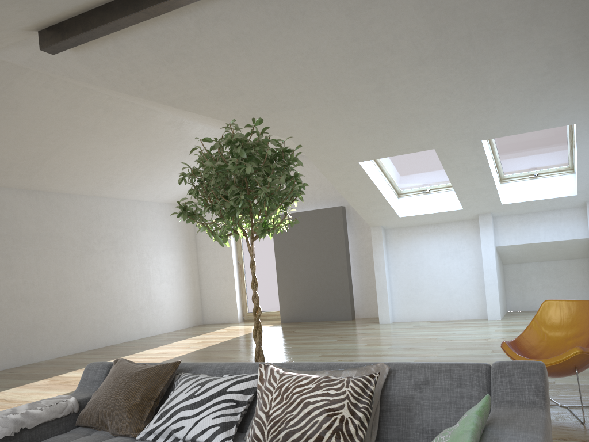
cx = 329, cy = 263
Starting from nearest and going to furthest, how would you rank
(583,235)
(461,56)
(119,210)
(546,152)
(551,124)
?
(461,56) < (551,124) < (546,152) < (583,235) < (119,210)

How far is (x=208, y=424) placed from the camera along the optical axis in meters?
2.21

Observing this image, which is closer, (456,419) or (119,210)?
(456,419)

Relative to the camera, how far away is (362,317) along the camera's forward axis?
1023 centimetres

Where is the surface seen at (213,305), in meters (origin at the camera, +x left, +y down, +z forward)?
(2.69, 0.96, 11.75)

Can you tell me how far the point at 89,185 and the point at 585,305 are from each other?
26.8 feet

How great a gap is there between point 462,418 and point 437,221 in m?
7.17

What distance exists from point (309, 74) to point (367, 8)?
1.06 meters

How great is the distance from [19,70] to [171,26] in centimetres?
225

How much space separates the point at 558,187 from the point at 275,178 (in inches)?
239

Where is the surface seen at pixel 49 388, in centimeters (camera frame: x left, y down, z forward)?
(325, 145, 593)

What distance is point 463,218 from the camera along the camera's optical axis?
844cm

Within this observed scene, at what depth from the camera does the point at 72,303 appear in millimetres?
8795

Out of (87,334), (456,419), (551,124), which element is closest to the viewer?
(456,419)

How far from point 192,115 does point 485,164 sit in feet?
12.9

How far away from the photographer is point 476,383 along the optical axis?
2058 mm

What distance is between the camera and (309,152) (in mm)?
6836

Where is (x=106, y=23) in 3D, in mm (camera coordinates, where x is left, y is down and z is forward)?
(2012, -2163, 4603)

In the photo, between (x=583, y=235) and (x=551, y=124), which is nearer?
(x=551, y=124)

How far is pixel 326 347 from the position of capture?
275 inches

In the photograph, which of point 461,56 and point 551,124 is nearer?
point 461,56

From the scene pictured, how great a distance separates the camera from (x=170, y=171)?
9.80 meters

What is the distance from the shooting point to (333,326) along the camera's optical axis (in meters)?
9.32
